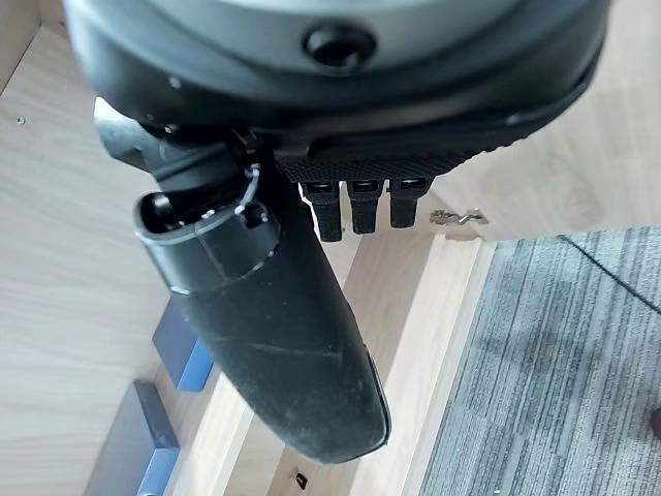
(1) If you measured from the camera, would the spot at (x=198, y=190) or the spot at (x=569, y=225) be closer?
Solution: spot at (x=198, y=190)
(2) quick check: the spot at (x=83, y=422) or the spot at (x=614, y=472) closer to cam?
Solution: spot at (x=614, y=472)
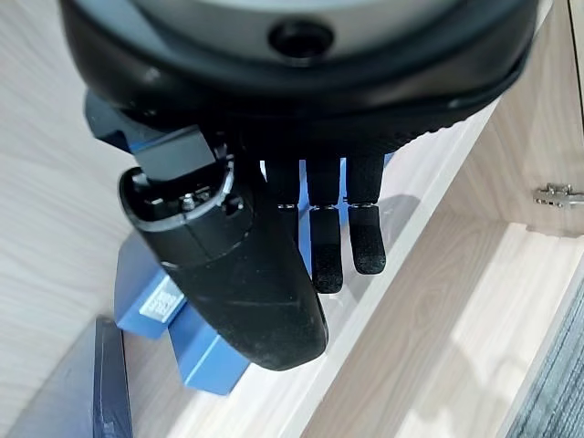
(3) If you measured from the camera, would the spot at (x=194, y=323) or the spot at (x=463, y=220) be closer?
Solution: spot at (x=194, y=323)
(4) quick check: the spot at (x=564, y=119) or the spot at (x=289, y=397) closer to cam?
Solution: spot at (x=289, y=397)
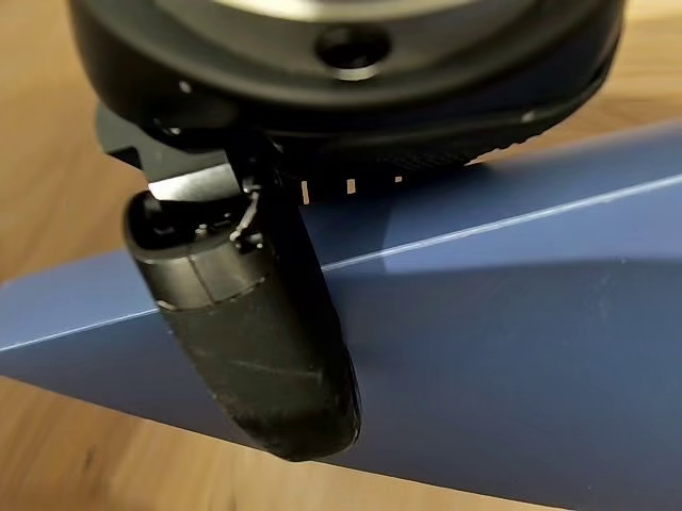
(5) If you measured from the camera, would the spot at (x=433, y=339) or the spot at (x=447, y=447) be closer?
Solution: spot at (x=433, y=339)
